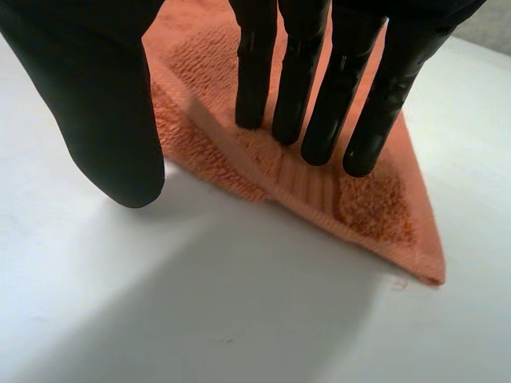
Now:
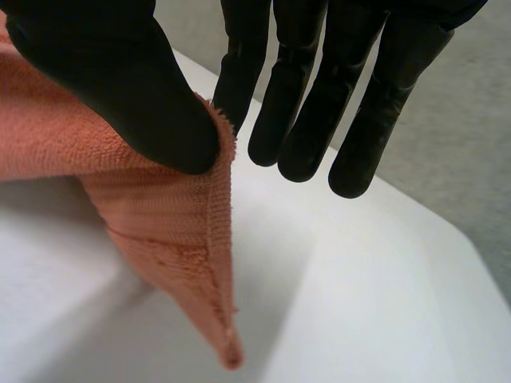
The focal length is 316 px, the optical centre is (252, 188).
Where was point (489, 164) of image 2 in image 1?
out of view
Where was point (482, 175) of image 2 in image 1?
out of view
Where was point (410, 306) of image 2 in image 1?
out of view
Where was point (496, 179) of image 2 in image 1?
out of view
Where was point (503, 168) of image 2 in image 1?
out of view
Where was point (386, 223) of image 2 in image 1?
out of view
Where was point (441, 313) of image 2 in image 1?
out of view
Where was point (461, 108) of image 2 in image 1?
out of view
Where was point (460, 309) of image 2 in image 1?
out of view
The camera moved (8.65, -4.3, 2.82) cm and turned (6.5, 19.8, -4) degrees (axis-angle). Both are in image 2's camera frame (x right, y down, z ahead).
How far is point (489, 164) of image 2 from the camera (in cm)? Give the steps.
In image 1: out of view, so can't triangulate
Estimated depth: about 56.2 cm
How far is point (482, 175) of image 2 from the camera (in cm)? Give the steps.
In image 1: out of view, so can't triangulate
Estimated depth: about 57.1 cm
